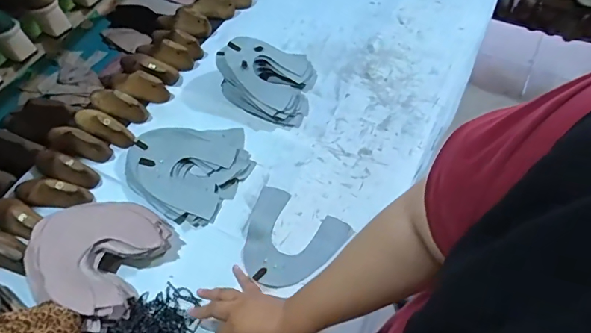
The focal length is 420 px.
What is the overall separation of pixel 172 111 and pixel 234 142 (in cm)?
17.3

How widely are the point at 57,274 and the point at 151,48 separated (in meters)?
0.52

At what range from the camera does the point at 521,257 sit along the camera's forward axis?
0.24 m

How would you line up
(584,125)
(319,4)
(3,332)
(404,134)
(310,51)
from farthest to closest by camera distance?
(319,4), (310,51), (404,134), (3,332), (584,125)

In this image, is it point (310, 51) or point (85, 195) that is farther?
point (310, 51)

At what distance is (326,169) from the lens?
787 millimetres

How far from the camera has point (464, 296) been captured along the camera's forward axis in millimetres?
280

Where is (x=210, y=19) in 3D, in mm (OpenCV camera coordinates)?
(-203, -354, 1008)

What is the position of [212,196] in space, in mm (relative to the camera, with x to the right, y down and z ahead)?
(-148, 54, 747)

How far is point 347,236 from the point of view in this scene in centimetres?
69.3

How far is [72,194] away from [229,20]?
0.55 metres

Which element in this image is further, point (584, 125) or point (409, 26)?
point (409, 26)

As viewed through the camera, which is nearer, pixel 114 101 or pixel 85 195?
pixel 85 195

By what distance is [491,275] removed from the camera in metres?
0.26

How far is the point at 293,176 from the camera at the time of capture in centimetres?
78.0

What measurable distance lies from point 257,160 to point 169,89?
0.28 m

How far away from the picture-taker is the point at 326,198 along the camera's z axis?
0.75m

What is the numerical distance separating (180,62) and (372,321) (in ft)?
2.17

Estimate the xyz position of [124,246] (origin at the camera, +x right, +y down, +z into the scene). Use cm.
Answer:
(-26.8, 12.6, 65.9)

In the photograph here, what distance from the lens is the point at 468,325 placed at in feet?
0.89

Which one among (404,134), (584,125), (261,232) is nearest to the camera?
(584,125)

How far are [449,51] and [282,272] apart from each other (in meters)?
0.67

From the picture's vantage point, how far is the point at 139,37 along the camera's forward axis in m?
1.18
